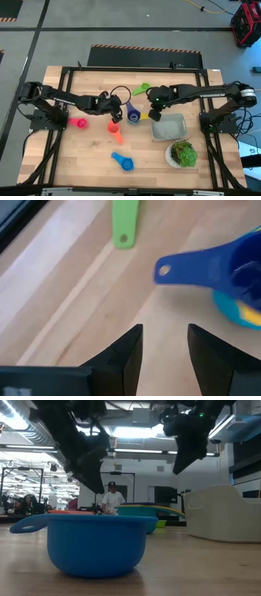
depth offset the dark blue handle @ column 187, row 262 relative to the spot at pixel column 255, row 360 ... 9.6 centimeters
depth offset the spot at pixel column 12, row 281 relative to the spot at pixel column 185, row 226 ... 3.5 centimeters
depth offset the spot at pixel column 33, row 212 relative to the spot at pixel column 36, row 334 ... 7.4 centimeters
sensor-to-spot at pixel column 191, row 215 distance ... 23.4 centimeters
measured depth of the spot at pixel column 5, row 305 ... 25.3 centimeters
